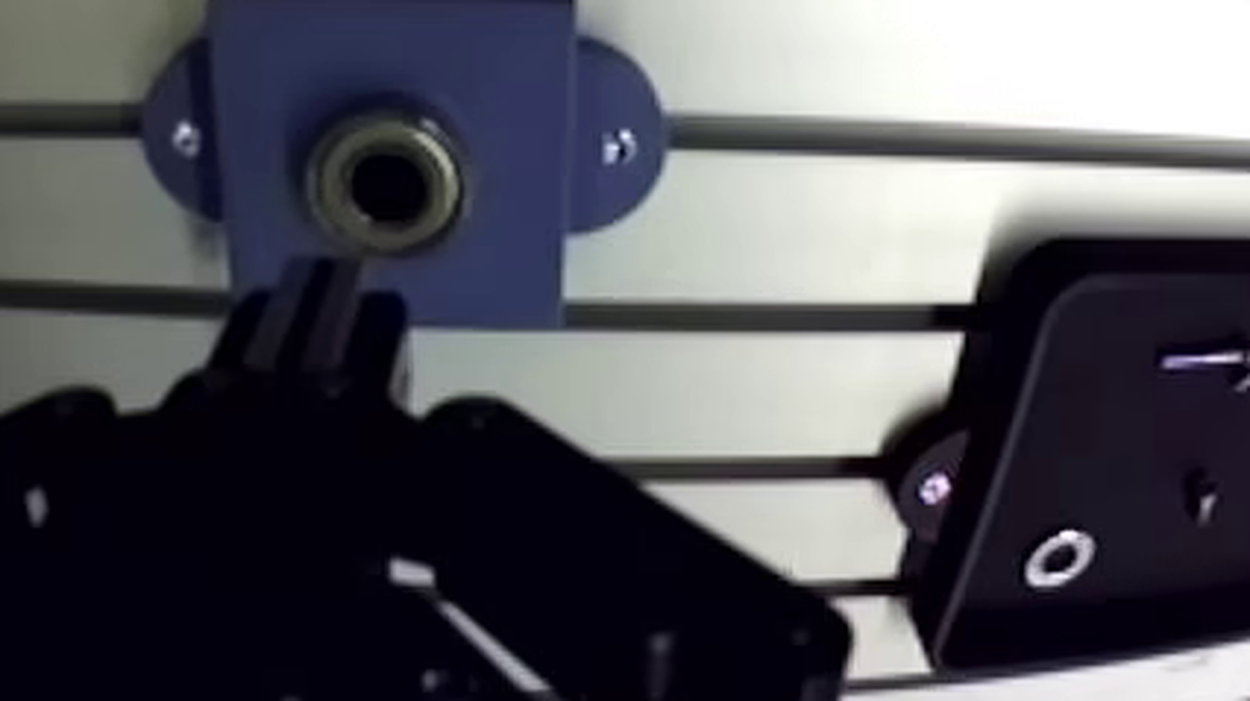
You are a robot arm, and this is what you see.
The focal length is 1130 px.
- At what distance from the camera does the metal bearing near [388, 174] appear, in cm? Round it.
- 23 centimeters
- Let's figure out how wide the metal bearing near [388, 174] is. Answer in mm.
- 33 millimeters
